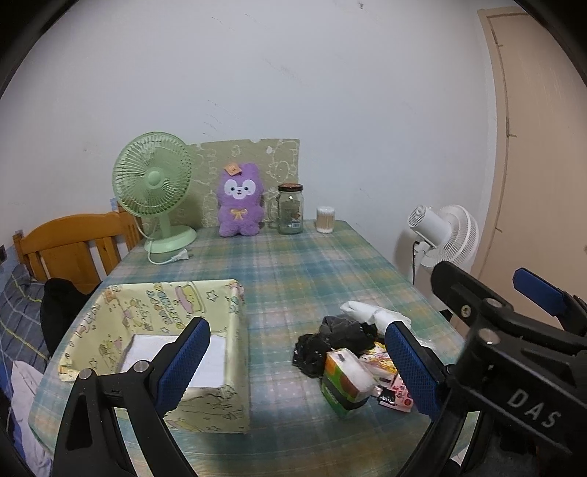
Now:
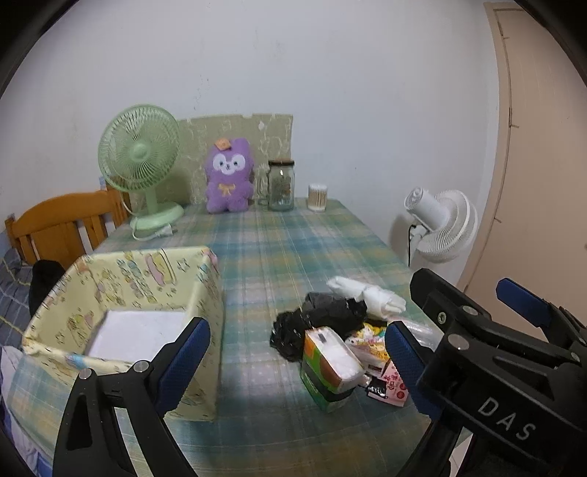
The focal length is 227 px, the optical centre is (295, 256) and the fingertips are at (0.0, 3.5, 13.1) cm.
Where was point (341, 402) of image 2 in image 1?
[357, 410]
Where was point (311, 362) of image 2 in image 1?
[332, 377]
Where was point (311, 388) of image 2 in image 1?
[331, 399]
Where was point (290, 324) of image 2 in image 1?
[311, 346]
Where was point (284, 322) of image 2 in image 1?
[305, 344]
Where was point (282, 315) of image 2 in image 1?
[303, 337]
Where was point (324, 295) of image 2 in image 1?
[340, 319]
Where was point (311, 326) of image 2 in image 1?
[330, 347]
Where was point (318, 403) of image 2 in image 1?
[338, 412]
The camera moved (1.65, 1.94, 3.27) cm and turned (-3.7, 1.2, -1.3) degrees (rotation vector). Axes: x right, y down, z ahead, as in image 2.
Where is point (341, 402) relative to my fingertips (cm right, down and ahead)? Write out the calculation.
Same point in image 1: (357, 410)
Lens distortion: too large to triangulate
Depth by eye: about 16.7 cm
Right of the camera: about 4.0 cm
Down from the camera: about 12.9 cm
Offset = (right, down, depth) - fingertips = (4.0, 12.9, 16.7) - (0.0, 3.5, 13.1) = (4.0, 9.4, 3.6) cm
Between the fingers? no
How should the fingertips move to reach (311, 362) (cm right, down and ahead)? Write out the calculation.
Same point in image 1: (332, 377)
Lens distortion: too large to triangulate
Depth by eye: about 17.5 cm
Right of the camera: about 1.3 cm
Down from the camera: about 8.8 cm
Offset = (right, down, depth) - fingertips = (1.3, 8.8, 17.5) - (0.0, 3.5, 13.1) = (1.3, 5.3, 4.4) cm
Between the fingers? no
